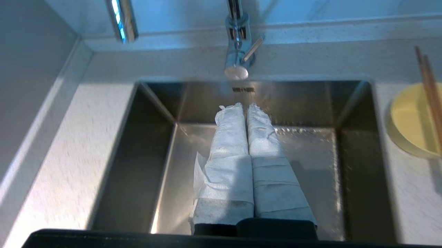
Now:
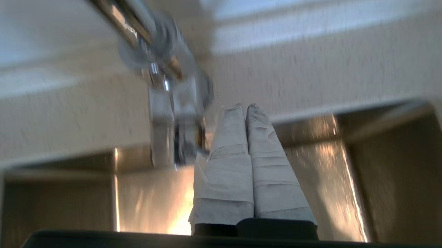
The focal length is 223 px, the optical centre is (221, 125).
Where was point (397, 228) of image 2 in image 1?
[356, 175]
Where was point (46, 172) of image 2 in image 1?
[153, 93]
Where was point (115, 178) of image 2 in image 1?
[177, 124]
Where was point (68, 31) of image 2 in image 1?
[196, 20]
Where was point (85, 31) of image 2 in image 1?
[203, 21]
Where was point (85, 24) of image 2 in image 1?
[205, 17]
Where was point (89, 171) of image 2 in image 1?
[168, 108]
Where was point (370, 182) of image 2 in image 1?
[347, 151]
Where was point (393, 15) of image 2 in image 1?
[356, 37]
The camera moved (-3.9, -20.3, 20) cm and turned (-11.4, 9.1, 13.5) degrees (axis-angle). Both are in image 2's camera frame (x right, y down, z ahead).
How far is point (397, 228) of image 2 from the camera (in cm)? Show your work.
Same point in image 1: (356, 175)
Lens distortion: small
Corrected for the turn = (356, 175) rotated by (11.4, -9.1, -13.5) degrees = (313, 102)
Shift in y = 102 - 228 = -126 px
Pixels from centre = 102 - 125 = -23 px
Depth = (focal length * move down - pixels from centre * move ahead) / shift = (223 * (-20.3) - (-23) * 20) / (-126) = (-4526.9 - (-460)) / (-126) = -4066.9 / (-126) = 32.3 cm
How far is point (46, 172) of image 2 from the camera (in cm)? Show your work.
Same point in image 1: (153, 93)
Lens distortion: small
Corrected for the turn = (153, 93) rotated by (11.4, -9.1, -13.5) degrees = (96, 66)
Shift in y = 66 - 172 = -106 px
Pixels from centre = 66 - 125 = -59 px
Depth = (focal length * move down - pixels from centre * move ahead) / shift = (223 * (-20.3) - (-59) * 20) / (-106) = (-4526.9 - (-1180)) / (-106) = -3346.9 / (-106) = 31.6 cm
